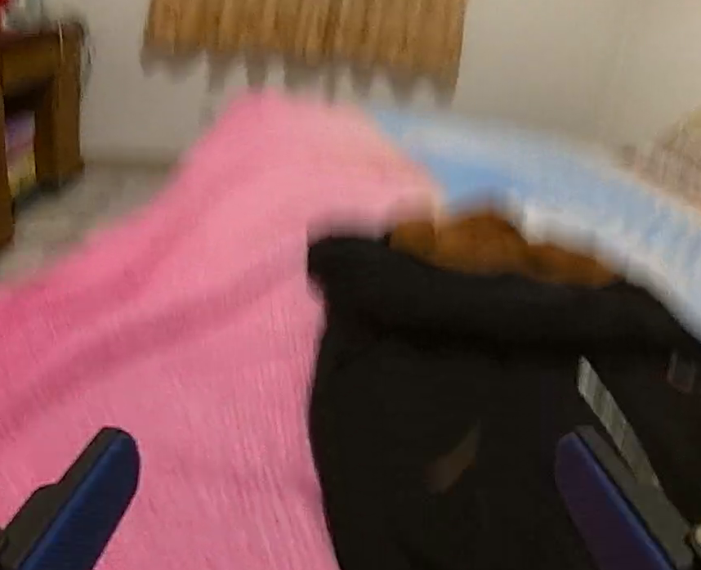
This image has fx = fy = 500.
Operator: quick q: the point at (275, 236) farther from cam than the black jacket at (489, 436)?
Robot: Yes.
Operator: Measure how far the pink blanket at (130, 387) and the black jacket at (489, 436) are from each other.
Robot: Approx. 234 mm.
Operator: What is the depth value of the point at (538, 558)?
Robot: Approx. 236 mm.
Operator: Camera-to-pink blanket at (130, 387) range?
Robot: Approx. 287 mm.
Operator: Less than 180 mm between the lens and the point at (160, 338)?
Robot: No.
